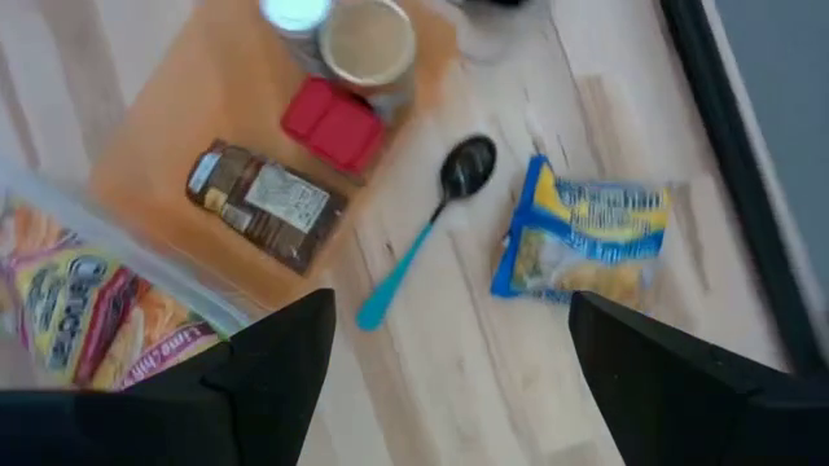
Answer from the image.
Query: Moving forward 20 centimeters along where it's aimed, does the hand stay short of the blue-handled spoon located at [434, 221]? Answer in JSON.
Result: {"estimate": true}
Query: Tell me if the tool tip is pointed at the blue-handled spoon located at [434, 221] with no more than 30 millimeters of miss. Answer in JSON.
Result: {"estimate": false}
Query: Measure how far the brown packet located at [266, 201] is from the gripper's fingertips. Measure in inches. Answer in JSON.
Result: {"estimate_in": 11.7}
